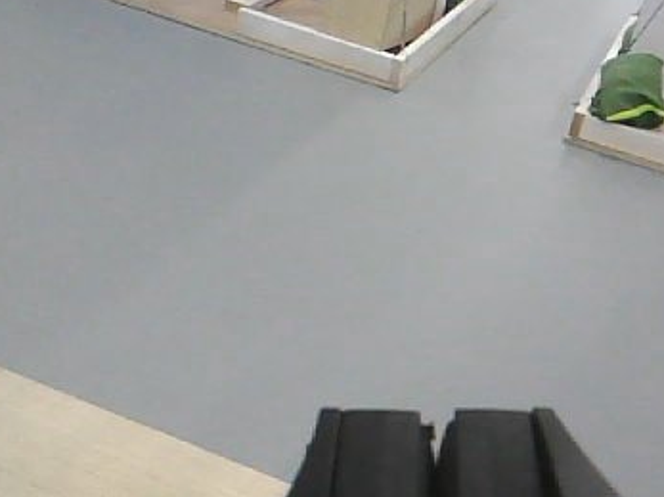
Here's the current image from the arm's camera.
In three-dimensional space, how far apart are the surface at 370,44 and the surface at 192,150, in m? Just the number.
0.776
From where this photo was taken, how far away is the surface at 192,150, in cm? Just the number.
220.5
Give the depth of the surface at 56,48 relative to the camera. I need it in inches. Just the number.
101.4
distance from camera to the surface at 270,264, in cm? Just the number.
185.3
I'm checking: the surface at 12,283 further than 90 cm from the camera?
yep
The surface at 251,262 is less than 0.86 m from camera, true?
nope
